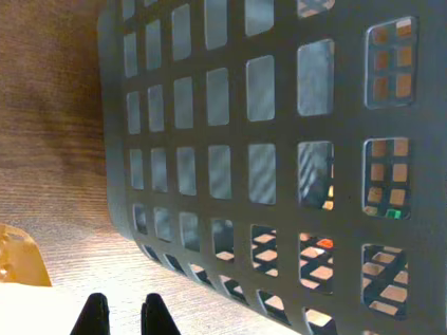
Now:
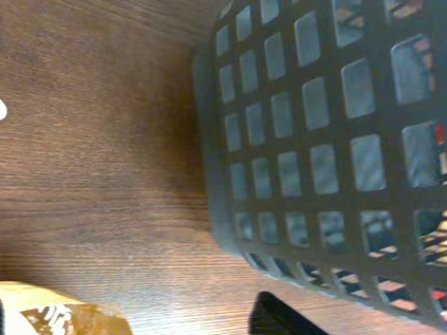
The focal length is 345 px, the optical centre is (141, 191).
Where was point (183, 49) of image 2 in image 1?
out of view
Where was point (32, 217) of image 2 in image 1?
out of view
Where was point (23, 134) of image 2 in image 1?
out of view
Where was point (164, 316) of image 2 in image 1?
[80, 249]
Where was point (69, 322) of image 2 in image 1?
out of view
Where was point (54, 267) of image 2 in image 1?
out of view
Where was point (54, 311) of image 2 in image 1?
out of view
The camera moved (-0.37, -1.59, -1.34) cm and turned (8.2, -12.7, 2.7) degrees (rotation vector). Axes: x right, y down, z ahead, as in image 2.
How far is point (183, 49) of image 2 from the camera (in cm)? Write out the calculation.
Same point in image 1: out of view, so can't triangulate
Depth: about 29.8 cm
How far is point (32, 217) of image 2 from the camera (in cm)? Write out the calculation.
Same point in image 1: out of view, so can't triangulate
Depth: about 22.3 cm
